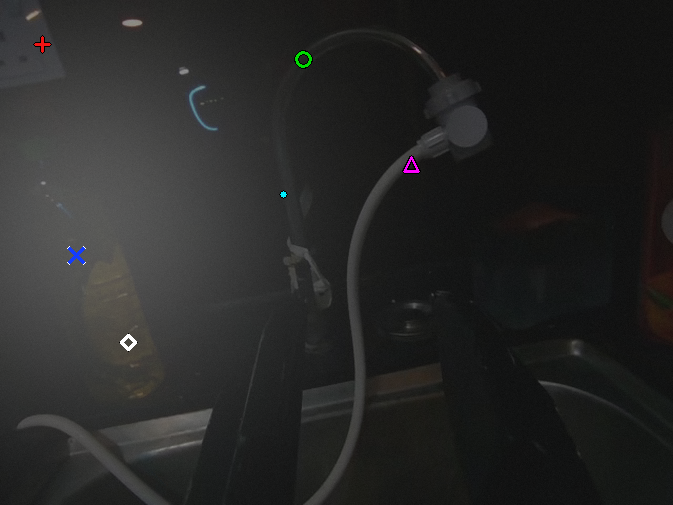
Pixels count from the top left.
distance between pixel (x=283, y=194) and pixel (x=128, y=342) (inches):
8.7
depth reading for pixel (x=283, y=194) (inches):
16.1
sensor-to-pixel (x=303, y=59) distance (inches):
13.7
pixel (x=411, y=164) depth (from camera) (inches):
12.9
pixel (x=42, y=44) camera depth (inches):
15.7
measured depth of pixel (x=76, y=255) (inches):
15.9
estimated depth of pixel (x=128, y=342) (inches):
17.1
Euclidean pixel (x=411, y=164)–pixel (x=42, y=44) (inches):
14.2
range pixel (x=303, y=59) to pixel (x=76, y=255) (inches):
11.0
